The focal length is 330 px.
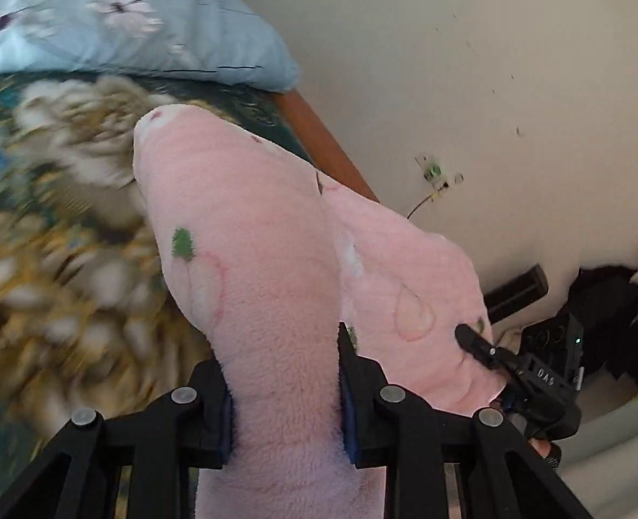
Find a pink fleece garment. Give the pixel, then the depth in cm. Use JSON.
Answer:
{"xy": [263, 265], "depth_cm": 11.0}

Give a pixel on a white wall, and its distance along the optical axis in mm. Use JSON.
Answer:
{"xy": [474, 38], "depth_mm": 1257}

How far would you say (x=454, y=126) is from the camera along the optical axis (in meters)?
1.453

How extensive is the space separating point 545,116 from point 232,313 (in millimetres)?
1755

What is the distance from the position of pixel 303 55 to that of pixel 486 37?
1.054 metres

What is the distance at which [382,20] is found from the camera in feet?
4.703

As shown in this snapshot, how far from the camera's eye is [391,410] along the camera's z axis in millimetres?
74

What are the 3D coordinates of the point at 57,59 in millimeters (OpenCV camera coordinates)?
(-313, -245, 253)

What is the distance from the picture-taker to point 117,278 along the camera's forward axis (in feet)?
0.826

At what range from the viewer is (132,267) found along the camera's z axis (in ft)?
0.879

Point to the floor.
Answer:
(607, 397)

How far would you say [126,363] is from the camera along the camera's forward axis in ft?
0.733

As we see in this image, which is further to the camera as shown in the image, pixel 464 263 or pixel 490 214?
pixel 490 214

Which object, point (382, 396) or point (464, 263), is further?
point (464, 263)

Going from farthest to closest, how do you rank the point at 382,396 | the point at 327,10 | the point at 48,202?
1. the point at 327,10
2. the point at 48,202
3. the point at 382,396

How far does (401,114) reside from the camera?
154.9 centimetres

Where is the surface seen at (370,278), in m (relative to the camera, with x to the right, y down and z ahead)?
(0.035, 0.013, 0.220)

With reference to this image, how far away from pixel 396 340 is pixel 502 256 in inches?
62.82

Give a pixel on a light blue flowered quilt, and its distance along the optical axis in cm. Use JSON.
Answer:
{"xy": [58, 6], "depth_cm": 23.8}

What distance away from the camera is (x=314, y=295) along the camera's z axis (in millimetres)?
114

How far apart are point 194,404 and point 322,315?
0.174ft
